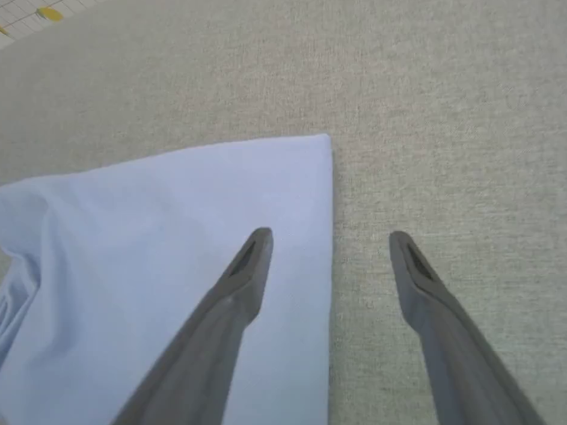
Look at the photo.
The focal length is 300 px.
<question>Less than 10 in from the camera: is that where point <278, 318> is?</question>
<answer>Yes</answer>
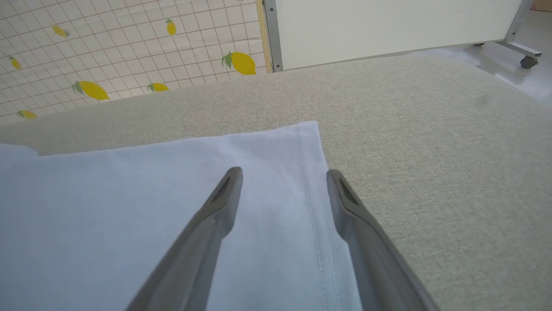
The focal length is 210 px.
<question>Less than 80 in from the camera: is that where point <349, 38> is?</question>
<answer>Yes</answer>
